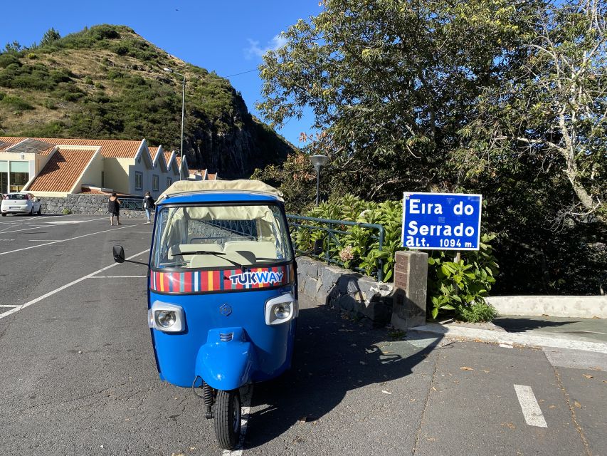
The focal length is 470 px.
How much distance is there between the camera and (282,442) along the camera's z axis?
354cm

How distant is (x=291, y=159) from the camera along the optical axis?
1647 cm

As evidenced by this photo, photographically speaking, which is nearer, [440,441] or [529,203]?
[440,441]

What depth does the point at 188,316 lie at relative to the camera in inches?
147

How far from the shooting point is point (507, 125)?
34.6 ft

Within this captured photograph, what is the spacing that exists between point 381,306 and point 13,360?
177 inches

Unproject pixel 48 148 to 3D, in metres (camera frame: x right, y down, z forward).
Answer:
(-22.10, -6.88, 40.69)

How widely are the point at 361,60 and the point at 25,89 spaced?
66445 millimetres

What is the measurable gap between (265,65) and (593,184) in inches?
366

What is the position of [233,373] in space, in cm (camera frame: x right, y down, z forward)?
(-51, 105, 340)

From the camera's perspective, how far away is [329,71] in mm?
12758

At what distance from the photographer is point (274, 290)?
3951mm

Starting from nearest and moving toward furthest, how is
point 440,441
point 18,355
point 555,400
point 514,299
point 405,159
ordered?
point 440,441
point 555,400
point 18,355
point 514,299
point 405,159

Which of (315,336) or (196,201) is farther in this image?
(315,336)

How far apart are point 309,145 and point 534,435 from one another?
12.6 meters

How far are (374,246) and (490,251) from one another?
1.91m

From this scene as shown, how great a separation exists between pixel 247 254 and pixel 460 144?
9131mm

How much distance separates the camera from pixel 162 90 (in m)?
77.6

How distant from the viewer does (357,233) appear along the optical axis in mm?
7449

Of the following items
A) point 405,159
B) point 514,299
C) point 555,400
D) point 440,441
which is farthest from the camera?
point 405,159

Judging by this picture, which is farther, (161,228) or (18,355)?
(18,355)

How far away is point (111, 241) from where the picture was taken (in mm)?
16984

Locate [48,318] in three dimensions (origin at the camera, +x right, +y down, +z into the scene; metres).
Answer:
(-3.71, 1.31, 6.83)
